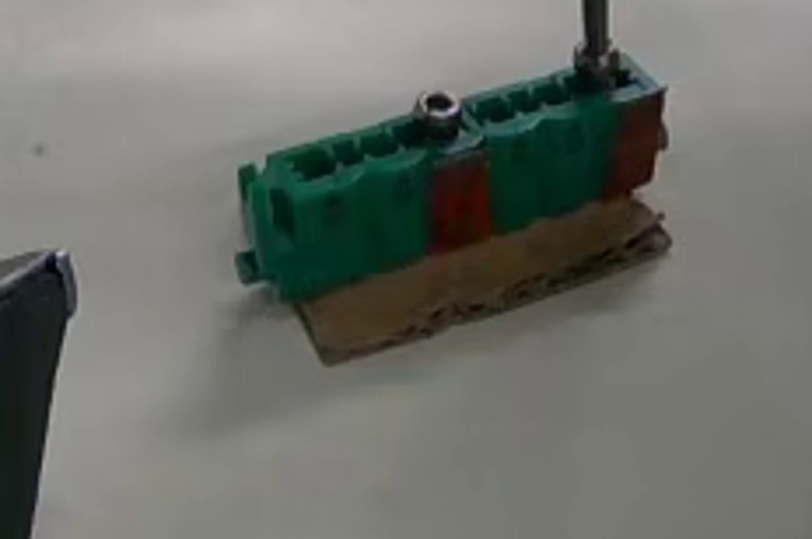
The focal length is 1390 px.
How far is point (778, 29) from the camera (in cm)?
17.8
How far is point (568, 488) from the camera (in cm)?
12.6
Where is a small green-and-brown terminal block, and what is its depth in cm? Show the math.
Location: (344, 208)
Edges: (245, 236), (662, 103)
Size in pixels = √((662 − 245)² + (236 − 103)²) = 438 px
True size ≈ 4.8 cm
Depth = focal length × true size / size in pixels = 1390 × 4.8 / 438 = 15.2 cm
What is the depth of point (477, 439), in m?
0.131
